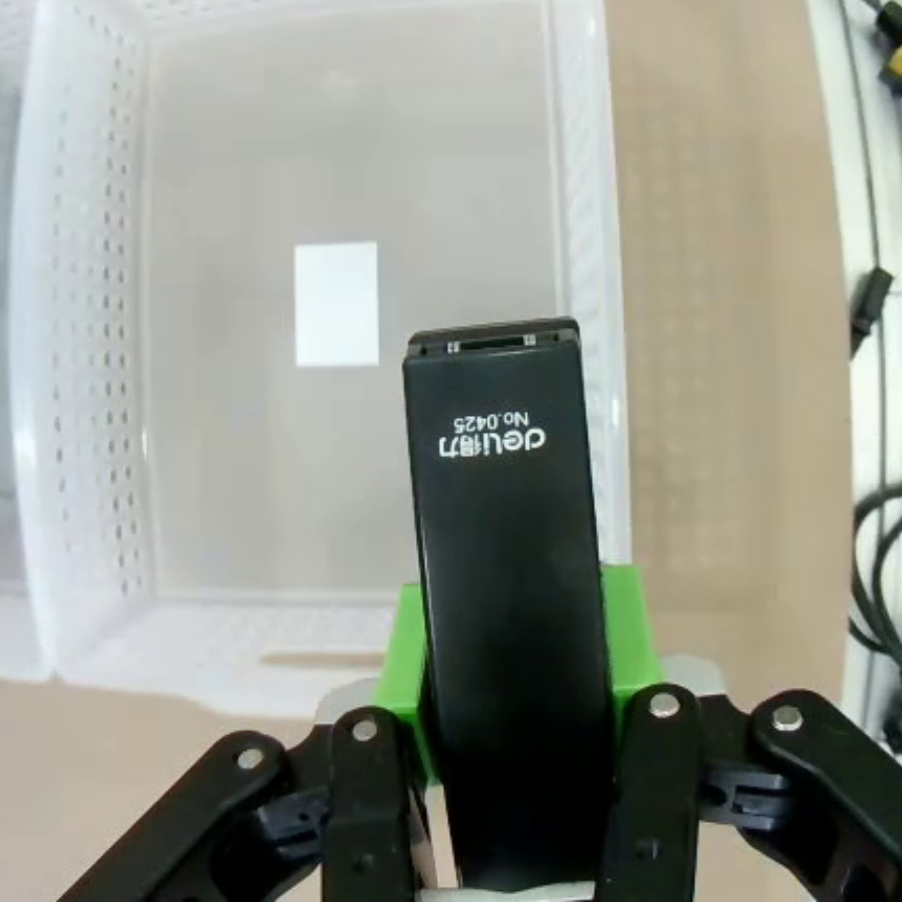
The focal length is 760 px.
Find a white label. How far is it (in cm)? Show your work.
Pixel: (335, 304)
Endpoints: (336, 245), (336, 365)
Apparent span = 365 - 245 = 120 px
Real span ≈ 5.0 cm
Depth = focal length · real span / apparent span = 760 · 5.0 / 120 = 31.7 cm
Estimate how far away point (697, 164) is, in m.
0.300
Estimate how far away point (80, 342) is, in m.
0.276
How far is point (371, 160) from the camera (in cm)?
30.5
